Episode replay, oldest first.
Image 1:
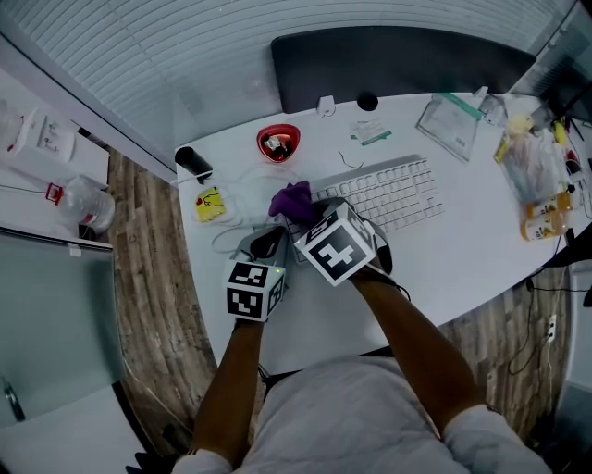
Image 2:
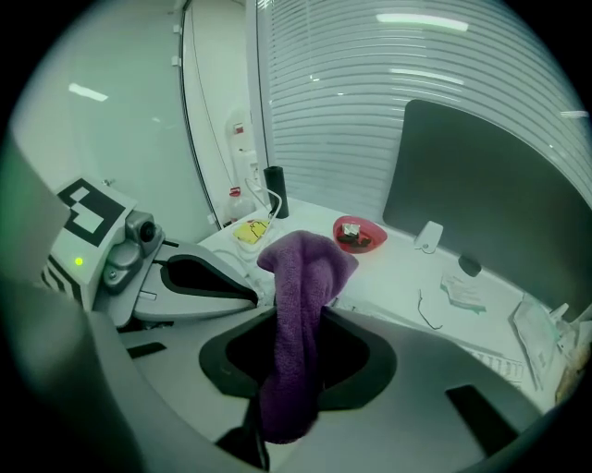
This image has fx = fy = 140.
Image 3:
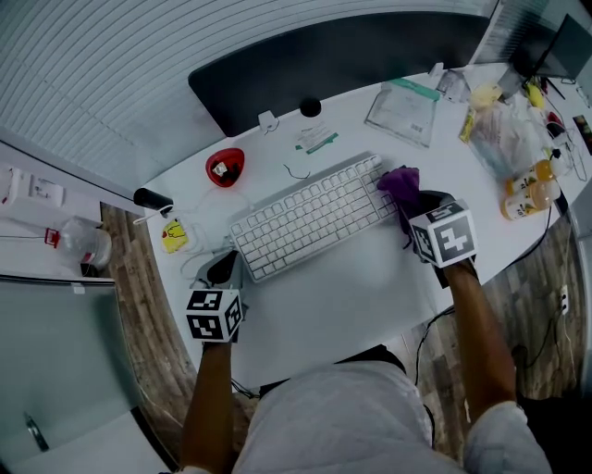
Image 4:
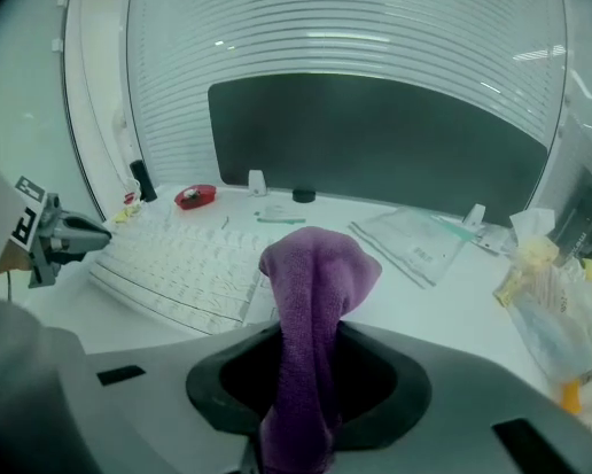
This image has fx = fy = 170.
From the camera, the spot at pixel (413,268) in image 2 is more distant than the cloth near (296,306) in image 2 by 10.8 cm.
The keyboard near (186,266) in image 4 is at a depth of 18.5 cm.
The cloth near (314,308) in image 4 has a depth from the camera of 9.6 cm.
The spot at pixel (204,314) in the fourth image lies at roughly 14.9 cm from the camera.
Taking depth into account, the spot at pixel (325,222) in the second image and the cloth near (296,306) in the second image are 25.3 cm apart.
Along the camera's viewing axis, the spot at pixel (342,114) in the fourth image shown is 27.4 cm out.
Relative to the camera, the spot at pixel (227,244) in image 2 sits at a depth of 28.2 cm.
